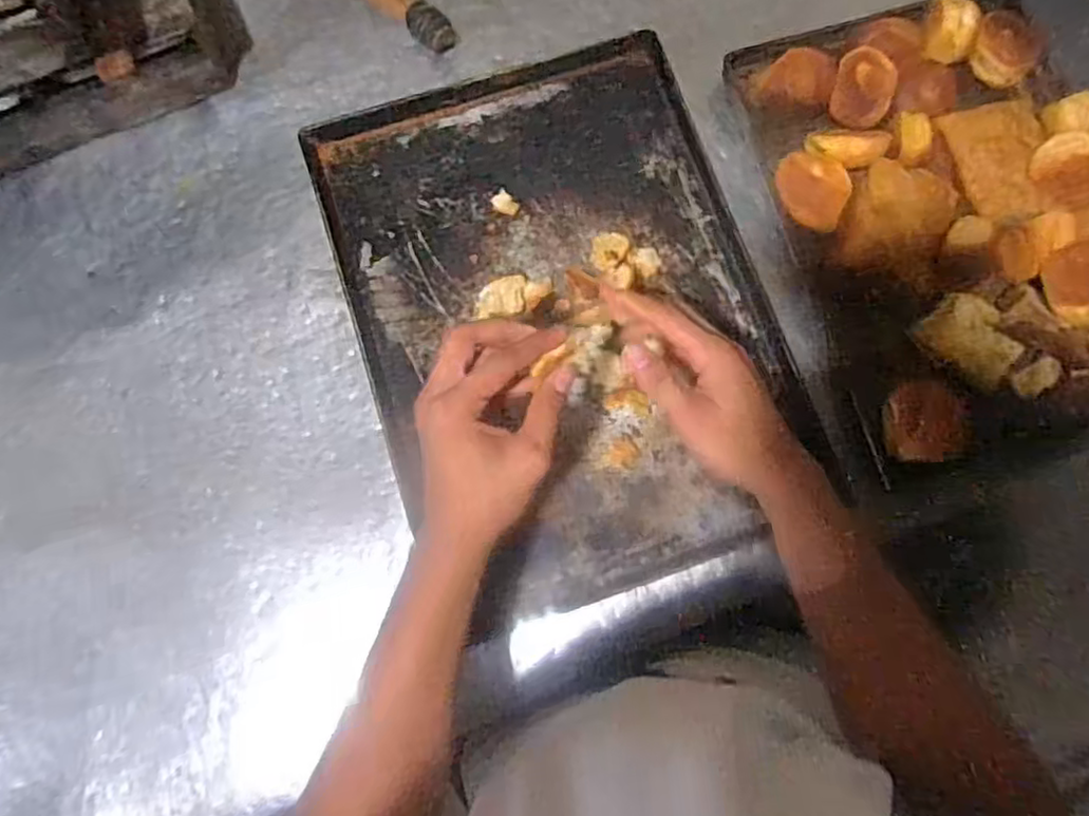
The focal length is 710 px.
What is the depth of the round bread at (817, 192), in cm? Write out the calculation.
Edge pixels: (815, 153), (815, 233)
Actual span: about 7.0 cm
Span in the image = 233 - 153 = 80 px
Depth = focal length * actual span / span in the image = 710 * 7.0 / 80 = 62.1 cm
